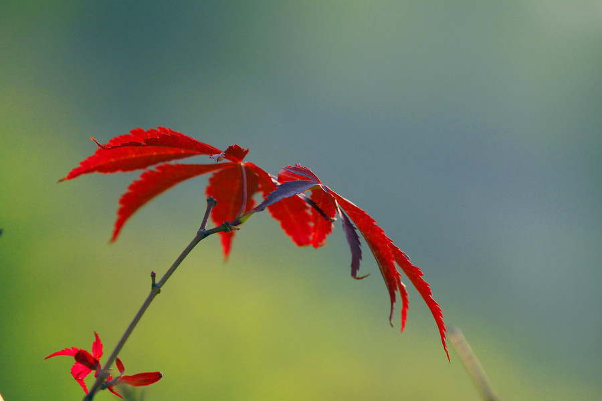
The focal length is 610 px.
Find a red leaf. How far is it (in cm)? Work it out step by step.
Location: (370, 236)
Edges: (283, 169), (448, 352)
Size in pixels = sqrt((448 - 283)^2 + (352 - 169)^2) = 246 px
Real size ≈ 7.5 cm
Distance = focal length * real size / size in pixels = 610 * 7.5 / 246 = 18.6 cm
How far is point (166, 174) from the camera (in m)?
0.226
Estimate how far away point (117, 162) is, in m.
0.201
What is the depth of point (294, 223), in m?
0.244
